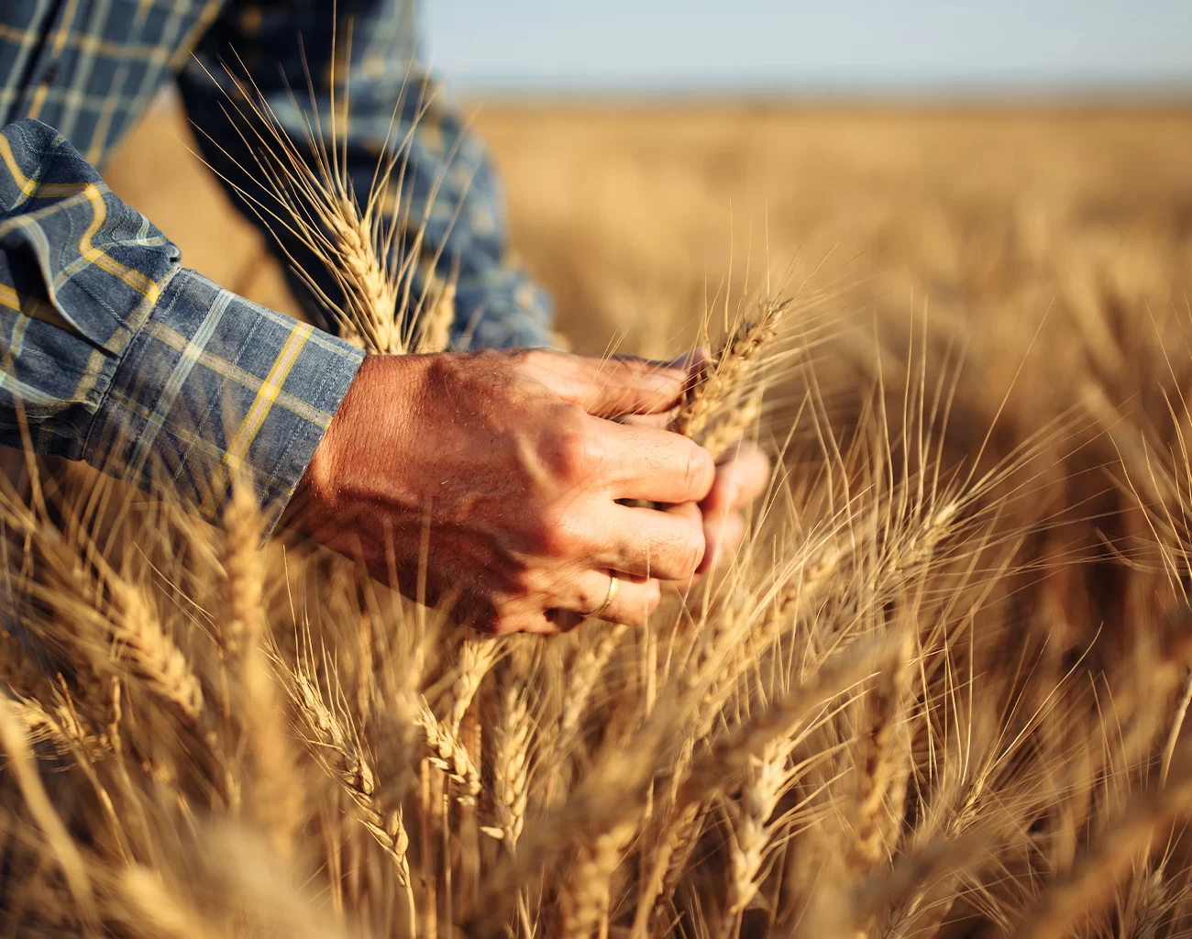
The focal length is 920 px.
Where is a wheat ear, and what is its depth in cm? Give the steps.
Location: (259, 679)
Edge pixels: (234, 489), (284, 854)
Size in pixels = sqrt((284 - 234)**2 + (854 - 489)**2) = 368 px
True size ~ 8.6 cm
Depth = focal length * true size / size in pixels = 920 * 8.6 / 368 = 21.5 cm
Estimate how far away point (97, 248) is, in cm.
29.8
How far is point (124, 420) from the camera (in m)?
0.301
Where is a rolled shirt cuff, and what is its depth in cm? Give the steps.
Location: (218, 399)
Edge pixels: (84, 445), (361, 351)
Size in pixels = sqrt((361 - 84)**2 + (445 - 351)**2) = 293 px
True size ~ 9.6 cm
Depth = focal length * true size / size in pixels = 920 * 9.6 / 293 = 30.1 cm
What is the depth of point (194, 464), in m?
0.303
